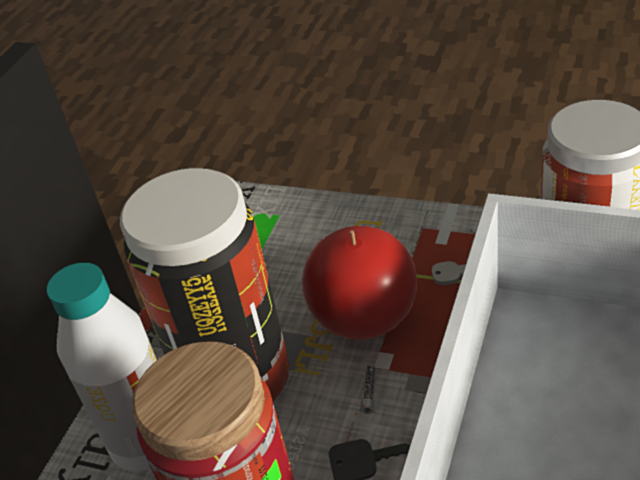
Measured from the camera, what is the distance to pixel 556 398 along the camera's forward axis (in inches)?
21.18

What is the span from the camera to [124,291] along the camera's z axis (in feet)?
2.97

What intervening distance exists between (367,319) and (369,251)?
0.04 meters

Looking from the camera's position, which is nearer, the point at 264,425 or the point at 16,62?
the point at 264,425

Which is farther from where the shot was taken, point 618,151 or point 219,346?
point 618,151

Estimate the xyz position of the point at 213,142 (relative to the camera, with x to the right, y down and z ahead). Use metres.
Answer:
(-0.277, -0.253, 2.290)

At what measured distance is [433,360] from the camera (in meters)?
0.58

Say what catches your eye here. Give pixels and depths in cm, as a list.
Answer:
- bolt (368,391): 55.6 cm

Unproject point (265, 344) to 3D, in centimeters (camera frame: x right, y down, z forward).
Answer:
(-3.3, 6.3, 53.2)

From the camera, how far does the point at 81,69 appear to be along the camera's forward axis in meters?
2.67

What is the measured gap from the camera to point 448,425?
49.2 centimetres

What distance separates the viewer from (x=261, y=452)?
419 millimetres

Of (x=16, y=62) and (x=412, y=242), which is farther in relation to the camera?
(x=16, y=62)

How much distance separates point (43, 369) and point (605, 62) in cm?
191.7

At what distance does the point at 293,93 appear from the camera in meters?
2.41

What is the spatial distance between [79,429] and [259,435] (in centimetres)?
20.7

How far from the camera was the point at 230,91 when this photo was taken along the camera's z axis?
8.078 ft

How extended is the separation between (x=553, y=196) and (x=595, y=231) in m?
0.04
